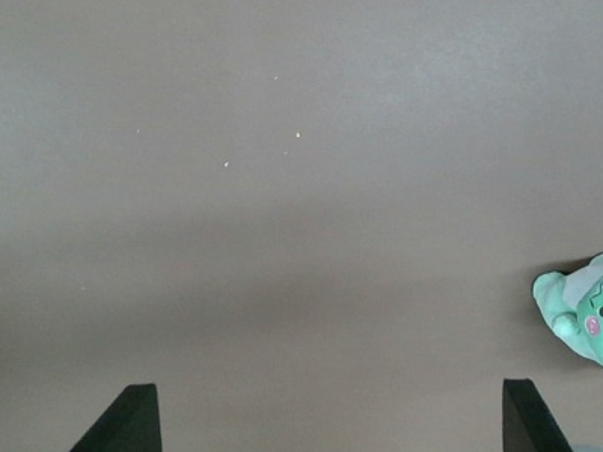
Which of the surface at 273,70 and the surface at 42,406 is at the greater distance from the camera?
the surface at 42,406
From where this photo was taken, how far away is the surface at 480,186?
23.3 inches
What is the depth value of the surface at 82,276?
26.0 inches
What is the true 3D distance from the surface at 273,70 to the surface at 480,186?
9.7 inches
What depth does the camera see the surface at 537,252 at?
23.5 inches
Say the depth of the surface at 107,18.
23.9 inches
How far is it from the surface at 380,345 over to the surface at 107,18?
17.5 inches
